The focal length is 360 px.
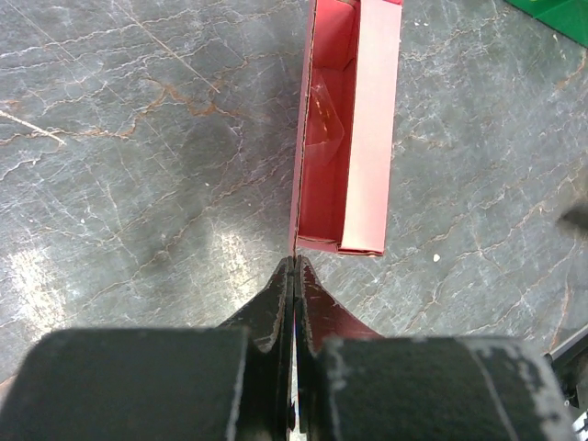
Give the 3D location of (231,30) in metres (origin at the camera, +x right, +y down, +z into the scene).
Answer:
(-0.042, -0.119, 0.223)

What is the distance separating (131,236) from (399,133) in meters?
0.207

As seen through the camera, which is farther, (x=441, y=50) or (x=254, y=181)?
(x=441, y=50)

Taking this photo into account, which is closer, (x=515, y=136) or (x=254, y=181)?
(x=254, y=181)

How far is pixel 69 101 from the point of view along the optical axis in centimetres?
18.5

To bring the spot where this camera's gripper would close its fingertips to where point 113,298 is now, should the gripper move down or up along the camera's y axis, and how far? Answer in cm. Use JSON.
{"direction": "down", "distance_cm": 2.2}

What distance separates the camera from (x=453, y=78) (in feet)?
1.023

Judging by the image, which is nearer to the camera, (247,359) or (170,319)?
(247,359)

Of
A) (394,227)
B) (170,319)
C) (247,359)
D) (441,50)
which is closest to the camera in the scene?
(247,359)

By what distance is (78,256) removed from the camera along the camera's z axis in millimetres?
187

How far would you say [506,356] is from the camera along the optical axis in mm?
32

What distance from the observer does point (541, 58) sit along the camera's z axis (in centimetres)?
37.1

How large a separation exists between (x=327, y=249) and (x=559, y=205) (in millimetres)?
347

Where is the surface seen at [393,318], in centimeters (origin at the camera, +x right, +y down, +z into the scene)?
(7.4, 7.6, 28.4)

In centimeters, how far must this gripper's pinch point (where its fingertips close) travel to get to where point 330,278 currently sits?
11.2

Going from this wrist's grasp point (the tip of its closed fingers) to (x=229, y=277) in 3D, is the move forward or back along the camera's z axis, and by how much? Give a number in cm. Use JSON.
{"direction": "forward", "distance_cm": 7.4}

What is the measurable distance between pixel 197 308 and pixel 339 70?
0.158 m

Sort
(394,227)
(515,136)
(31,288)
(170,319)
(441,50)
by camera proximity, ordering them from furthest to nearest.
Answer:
1. (515,136)
2. (441,50)
3. (394,227)
4. (170,319)
5. (31,288)

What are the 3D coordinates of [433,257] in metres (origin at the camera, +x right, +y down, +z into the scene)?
(0.112, 0.031, 0.302)

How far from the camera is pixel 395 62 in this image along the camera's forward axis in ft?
0.571

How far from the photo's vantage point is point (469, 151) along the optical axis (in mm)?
321

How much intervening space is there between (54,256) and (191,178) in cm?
8.1

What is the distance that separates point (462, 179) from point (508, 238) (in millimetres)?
85

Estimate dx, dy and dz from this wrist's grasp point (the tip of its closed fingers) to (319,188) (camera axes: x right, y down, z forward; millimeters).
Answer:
(12, -36, 31)

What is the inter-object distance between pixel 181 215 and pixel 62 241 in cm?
6.1

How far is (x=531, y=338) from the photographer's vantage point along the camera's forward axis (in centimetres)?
36.7

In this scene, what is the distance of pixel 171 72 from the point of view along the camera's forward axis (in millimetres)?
207
